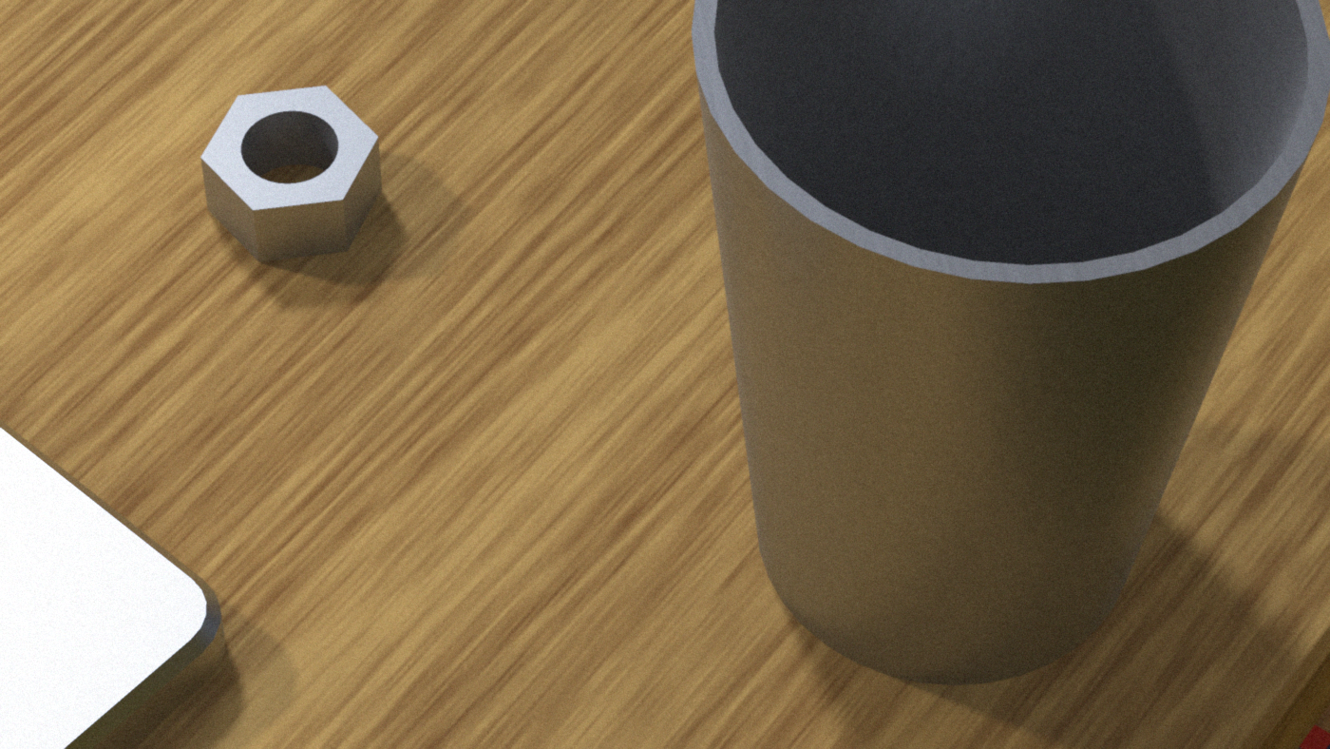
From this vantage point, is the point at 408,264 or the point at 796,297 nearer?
the point at 796,297

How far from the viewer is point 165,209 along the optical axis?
0.593 metres

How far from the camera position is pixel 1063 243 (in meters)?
0.540

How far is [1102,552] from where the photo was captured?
0.513m

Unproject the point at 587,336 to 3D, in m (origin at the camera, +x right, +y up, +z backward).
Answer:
(-0.013, 0.006, -0.577)

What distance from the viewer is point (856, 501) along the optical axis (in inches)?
19.58

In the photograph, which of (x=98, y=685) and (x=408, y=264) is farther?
(x=408, y=264)

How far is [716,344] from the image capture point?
0.577 metres

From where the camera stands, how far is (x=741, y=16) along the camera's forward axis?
48.4 centimetres

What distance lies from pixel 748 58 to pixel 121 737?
0.452 ft

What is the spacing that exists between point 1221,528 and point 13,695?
18.9cm

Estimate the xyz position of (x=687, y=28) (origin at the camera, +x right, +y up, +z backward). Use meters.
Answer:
(0.004, 0.061, -0.620)

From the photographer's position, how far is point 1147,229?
52.5 cm

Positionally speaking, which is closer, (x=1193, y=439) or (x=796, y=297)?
(x=796, y=297)

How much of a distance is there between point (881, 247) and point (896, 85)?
0.083 meters

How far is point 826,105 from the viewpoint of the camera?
0.516m

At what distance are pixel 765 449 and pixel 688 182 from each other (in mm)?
98
